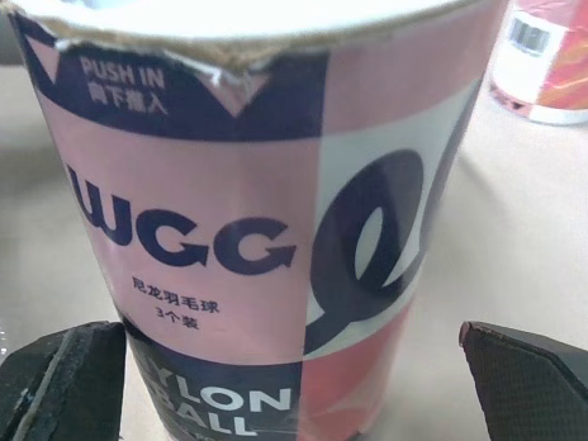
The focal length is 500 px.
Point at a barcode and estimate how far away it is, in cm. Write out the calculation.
Position in the image: (530, 38)
Edge pixels: (511, 31), (546, 46)
Apparent span = √((546 − 511)² + (46 − 31)²) = 38 px
True span ≈ 1.9 cm
Depth = focal length × true span ÷ apparent span = 500 × 1.9 ÷ 38 = 25.0 cm
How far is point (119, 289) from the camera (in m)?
0.076
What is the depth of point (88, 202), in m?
0.066
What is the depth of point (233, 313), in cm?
7.0
